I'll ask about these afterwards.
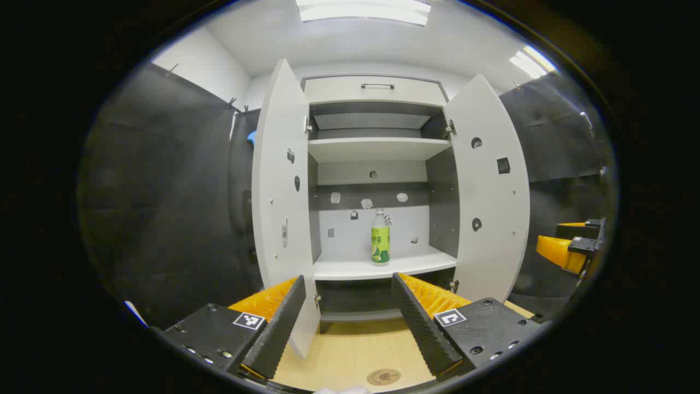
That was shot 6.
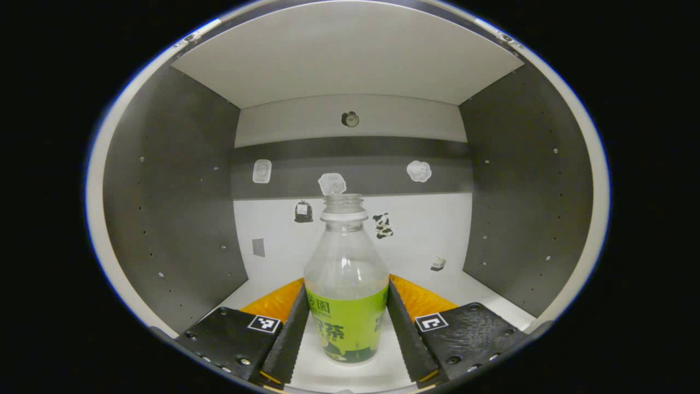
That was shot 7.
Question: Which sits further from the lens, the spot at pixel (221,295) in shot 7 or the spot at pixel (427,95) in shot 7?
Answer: The spot at pixel (427,95) in shot 7

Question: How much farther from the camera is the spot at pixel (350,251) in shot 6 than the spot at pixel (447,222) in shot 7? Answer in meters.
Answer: 0.413 m

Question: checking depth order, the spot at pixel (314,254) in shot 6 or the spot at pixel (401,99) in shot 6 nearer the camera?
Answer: The spot at pixel (401,99) in shot 6

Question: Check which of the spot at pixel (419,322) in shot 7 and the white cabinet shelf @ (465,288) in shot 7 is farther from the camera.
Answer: The white cabinet shelf @ (465,288) in shot 7

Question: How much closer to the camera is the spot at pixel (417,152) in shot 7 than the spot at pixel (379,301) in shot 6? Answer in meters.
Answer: 0.259 m

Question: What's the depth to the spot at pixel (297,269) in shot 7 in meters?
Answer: ~0.288 m

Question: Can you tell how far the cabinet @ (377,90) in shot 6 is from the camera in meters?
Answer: ~0.455 m

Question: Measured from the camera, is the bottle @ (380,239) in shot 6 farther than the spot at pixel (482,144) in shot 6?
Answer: Yep

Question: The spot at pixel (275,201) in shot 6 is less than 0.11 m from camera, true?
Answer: Nope

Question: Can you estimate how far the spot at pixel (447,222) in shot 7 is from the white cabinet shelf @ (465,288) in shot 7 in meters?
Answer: ~0.159 m

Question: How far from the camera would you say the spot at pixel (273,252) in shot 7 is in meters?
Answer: ~0.285 m

